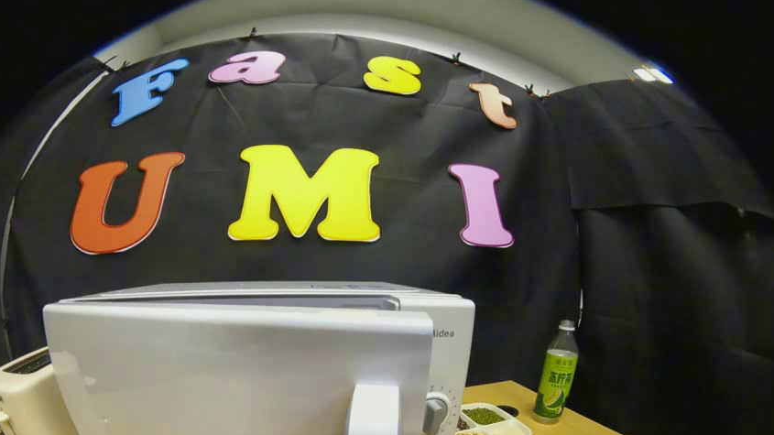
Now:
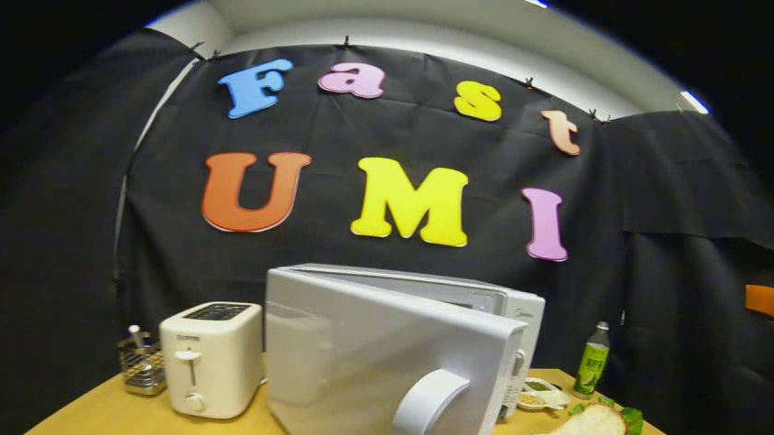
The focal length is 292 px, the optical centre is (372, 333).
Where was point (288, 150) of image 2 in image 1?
[161, 151]
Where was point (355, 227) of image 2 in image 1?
[234, 231]
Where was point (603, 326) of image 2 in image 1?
[567, 326]
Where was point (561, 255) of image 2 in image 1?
[504, 239]
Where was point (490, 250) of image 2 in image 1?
[411, 242]
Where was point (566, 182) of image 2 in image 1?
[502, 157]
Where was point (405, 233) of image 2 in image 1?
[297, 231]
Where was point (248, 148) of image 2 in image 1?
[122, 156]
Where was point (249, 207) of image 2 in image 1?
[115, 222]
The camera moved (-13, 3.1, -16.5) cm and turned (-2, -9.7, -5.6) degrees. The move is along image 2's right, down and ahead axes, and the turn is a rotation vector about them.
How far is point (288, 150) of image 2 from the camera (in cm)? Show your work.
In image 1: (161, 151)
Lens distortion: too large to triangulate
Depth: about 64.5 cm
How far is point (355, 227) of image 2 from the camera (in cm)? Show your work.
In image 1: (234, 231)
Lens distortion: too large to triangulate
Depth: about 73.9 cm
